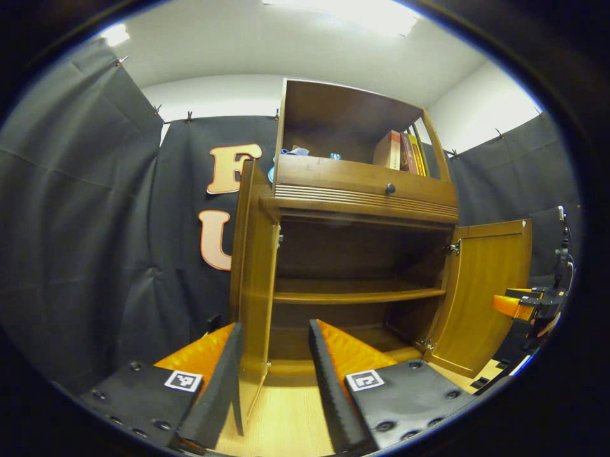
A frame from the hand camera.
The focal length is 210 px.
### is the surface at x=408, y=132 closer than 39 centimeters to the camera
Format: JSON
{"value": false}

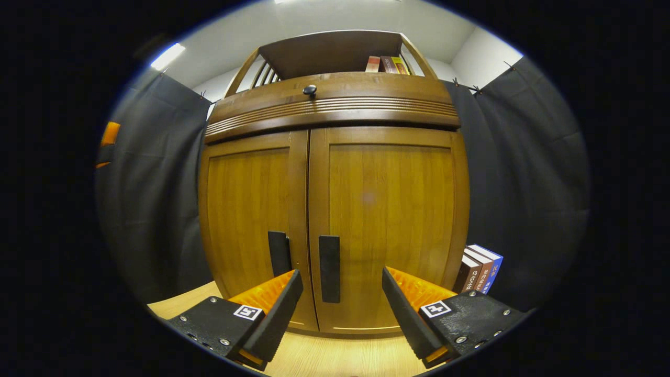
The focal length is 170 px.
### is the surface at x=195, y=158 closer than 150 centimeters to the camera
Format: JSON
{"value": true}

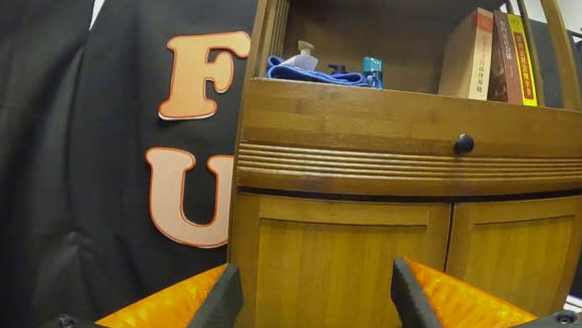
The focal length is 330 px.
### is the surface at x=294, y=148 closer than 50 centimeters to the camera
Format: JSON
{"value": true}

